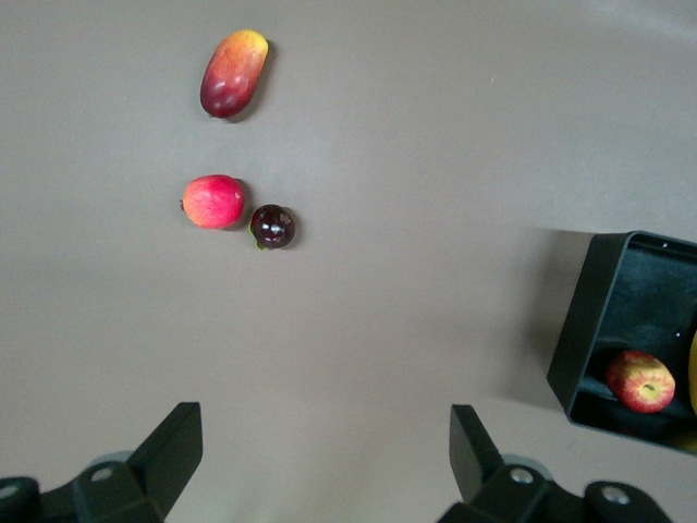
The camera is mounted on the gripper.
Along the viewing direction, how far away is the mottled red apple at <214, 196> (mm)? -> Approx. 548 millimeters
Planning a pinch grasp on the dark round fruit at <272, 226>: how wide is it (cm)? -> Approx. 5.7 centimeters
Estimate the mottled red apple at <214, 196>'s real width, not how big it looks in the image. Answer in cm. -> Approx. 8.0 centimeters
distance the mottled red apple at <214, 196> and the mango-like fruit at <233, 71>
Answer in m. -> Approx. 0.162 meters
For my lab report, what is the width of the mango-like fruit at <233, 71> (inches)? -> Approx. 2.5 inches
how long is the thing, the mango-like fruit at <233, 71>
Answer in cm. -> Approx. 11.7 centimeters
